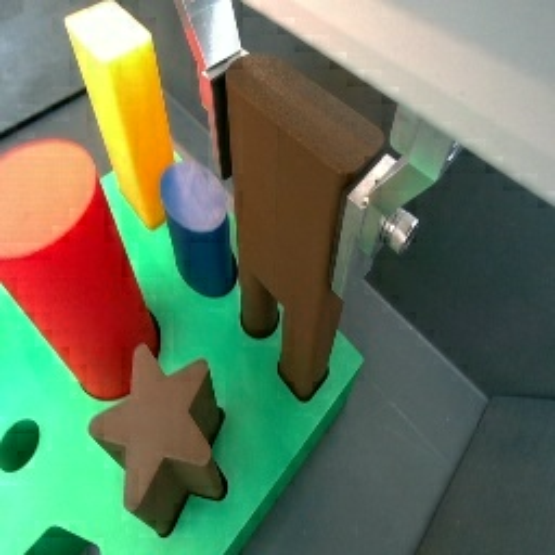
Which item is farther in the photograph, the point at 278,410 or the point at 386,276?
the point at 386,276

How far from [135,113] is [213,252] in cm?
8.0

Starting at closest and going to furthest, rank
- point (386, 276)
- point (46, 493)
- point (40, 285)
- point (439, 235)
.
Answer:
point (40, 285) → point (46, 493) → point (439, 235) → point (386, 276)

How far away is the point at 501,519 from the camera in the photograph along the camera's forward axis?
0.196 metres

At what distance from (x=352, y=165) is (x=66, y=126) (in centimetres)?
40.4

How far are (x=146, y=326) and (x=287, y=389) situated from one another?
0.295ft

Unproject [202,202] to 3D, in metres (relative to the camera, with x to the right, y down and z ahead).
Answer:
(-0.041, -0.034, 0.205)

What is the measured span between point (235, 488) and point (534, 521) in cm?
16.6

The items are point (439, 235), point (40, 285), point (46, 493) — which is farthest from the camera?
point (439, 235)

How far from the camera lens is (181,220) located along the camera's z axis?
0.199 metres

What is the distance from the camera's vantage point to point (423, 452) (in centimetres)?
24.1

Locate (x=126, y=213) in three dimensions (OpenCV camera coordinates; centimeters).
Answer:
(-11.5, -3.8, 26.8)

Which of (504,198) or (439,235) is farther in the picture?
(439,235)

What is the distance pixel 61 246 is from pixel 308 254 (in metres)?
0.095

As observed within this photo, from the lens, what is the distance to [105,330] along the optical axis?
167 millimetres

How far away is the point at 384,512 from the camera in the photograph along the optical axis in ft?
0.733

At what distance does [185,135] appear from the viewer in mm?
391

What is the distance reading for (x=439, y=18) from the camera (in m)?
0.063

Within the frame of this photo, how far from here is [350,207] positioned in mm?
109

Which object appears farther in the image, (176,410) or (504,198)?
(504,198)

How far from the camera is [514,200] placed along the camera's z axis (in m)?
0.208

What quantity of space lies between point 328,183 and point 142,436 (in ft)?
0.360

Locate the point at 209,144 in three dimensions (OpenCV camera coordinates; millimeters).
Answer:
(-71, -114, 385)
